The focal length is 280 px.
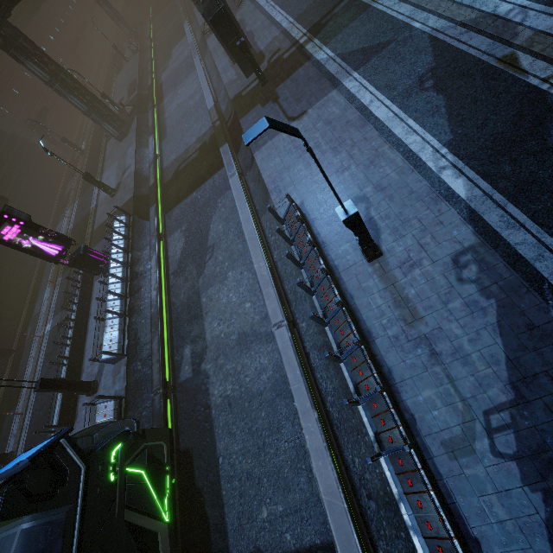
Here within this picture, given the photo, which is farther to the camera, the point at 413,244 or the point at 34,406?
the point at 34,406

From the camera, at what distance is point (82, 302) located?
1769 centimetres

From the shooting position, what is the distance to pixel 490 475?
18.7ft

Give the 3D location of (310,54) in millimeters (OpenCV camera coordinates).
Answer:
(1926, -12554, 15602)

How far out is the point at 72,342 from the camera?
15922 millimetres

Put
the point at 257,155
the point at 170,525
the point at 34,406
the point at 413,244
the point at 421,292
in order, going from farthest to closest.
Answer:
1. the point at 34,406
2. the point at 257,155
3. the point at 170,525
4. the point at 413,244
5. the point at 421,292

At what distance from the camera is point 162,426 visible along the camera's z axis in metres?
11.3

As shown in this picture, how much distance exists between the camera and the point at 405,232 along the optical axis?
8664mm

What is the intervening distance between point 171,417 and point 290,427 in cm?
575

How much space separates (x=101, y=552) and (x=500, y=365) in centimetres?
1068

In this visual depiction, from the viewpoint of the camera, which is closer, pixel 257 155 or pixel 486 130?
pixel 486 130

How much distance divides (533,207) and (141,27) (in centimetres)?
6628

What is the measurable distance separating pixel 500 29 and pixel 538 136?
16.7ft

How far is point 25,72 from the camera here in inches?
1576

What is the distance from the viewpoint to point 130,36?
43.9m

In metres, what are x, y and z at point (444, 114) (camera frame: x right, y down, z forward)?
(5.81, -5.60, 9.55)

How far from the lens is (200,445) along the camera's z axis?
1089cm

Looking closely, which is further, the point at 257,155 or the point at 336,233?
the point at 257,155

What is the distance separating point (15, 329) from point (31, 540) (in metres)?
22.0

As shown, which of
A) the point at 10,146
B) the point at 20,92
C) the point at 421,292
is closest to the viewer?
the point at 421,292

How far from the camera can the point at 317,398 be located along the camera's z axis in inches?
355

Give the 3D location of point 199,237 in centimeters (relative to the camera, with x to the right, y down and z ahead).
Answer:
(-458, -233, 1639)

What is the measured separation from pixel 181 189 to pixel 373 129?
45.6 ft
